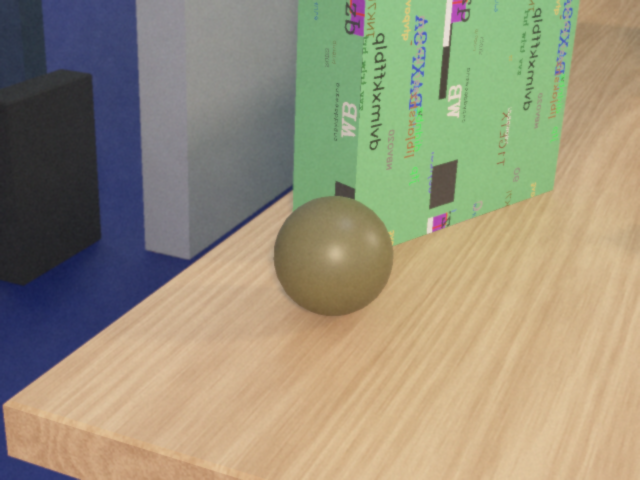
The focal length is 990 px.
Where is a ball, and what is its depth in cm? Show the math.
Pixel: (333, 255)
Edge pixels: (334, 196), (334, 315)
Size in pixels = 315 - 196 = 119 px
True size: about 5.9 cm
Depth = focal length * true size / size in pixels = 990 * 5.9 / 119 = 49.1 cm
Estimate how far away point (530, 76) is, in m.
0.624
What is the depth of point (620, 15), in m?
1.302
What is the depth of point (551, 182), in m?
0.680
